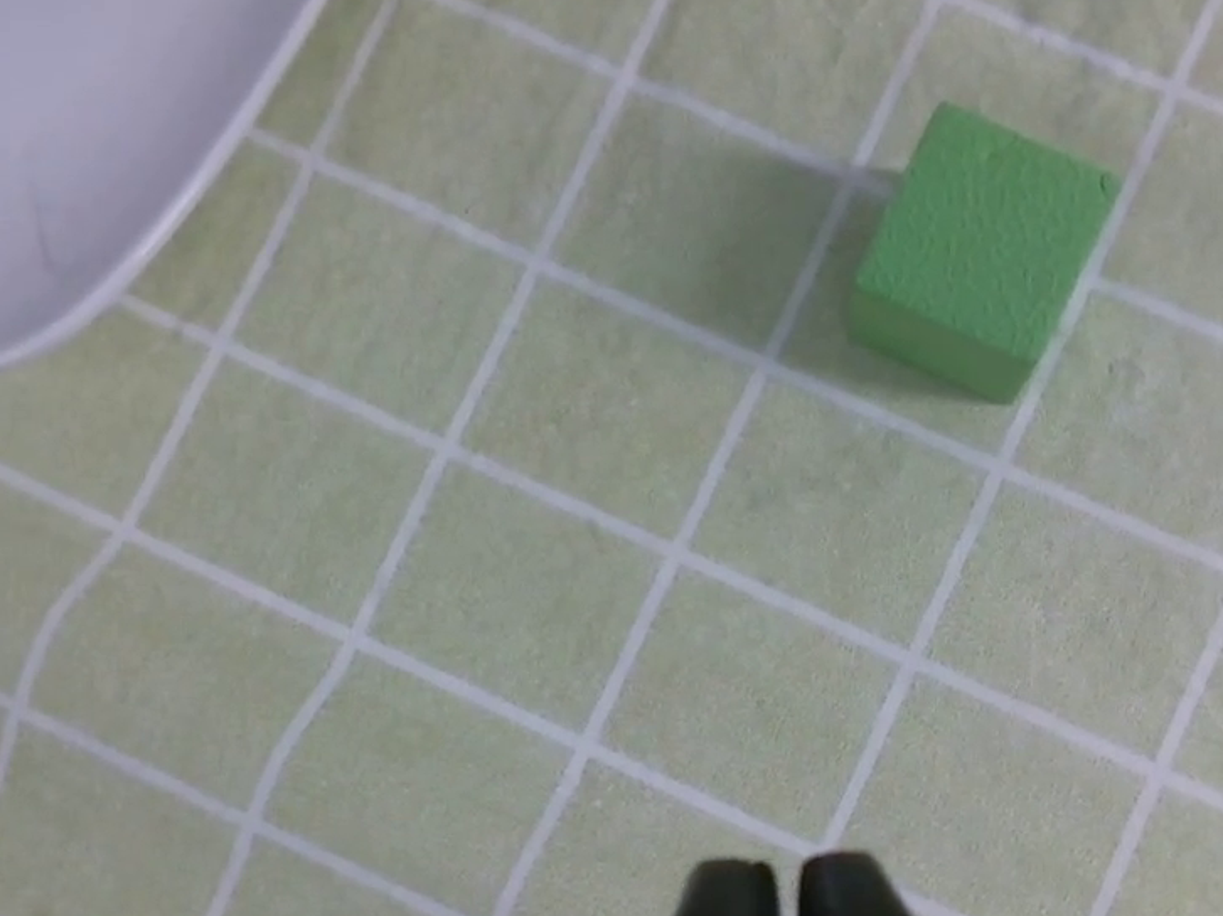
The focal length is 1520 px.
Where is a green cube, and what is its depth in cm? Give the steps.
Location: (988, 236)
Opposite edges: (926, 373), (1029, 140)
Size in the image = √((1029 - 926)² + (373 - 140)²) = 255 px
Real size ≈ 4.5 cm
Distance from the camera = focal length × real size / size in the image = 1520 × 4.5 / 255 = 26.8 cm
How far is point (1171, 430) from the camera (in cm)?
29.2
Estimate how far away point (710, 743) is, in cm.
29.0
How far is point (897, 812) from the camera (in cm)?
28.7
